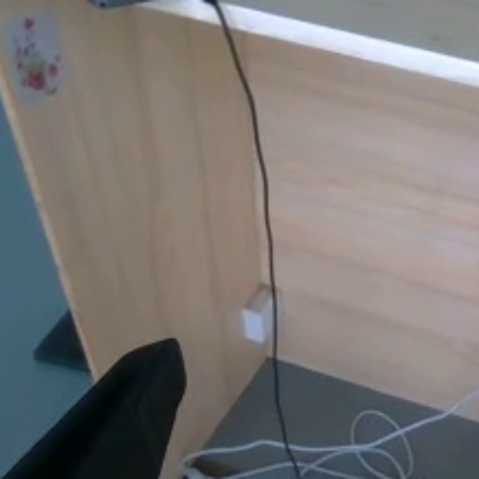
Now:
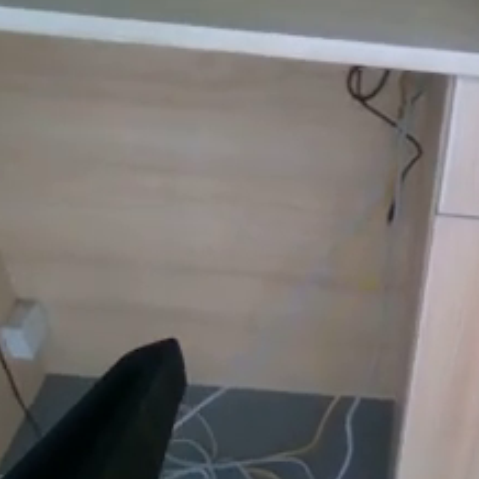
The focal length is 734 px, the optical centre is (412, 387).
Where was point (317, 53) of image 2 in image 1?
out of view
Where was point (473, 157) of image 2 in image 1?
out of view
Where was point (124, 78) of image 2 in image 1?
[427, 100]
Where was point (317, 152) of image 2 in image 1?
out of view
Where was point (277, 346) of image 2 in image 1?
out of view
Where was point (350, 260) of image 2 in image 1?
out of view
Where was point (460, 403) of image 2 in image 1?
out of view
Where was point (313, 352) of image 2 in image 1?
out of view
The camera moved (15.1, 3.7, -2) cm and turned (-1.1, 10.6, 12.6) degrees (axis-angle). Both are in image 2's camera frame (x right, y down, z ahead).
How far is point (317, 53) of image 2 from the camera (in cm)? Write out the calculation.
Same point in image 1: out of view, so can't triangulate
Depth ~ 55.5 cm
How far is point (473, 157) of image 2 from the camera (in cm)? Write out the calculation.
Same point in image 1: out of view, so can't triangulate
Depth ~ 62.5 cm
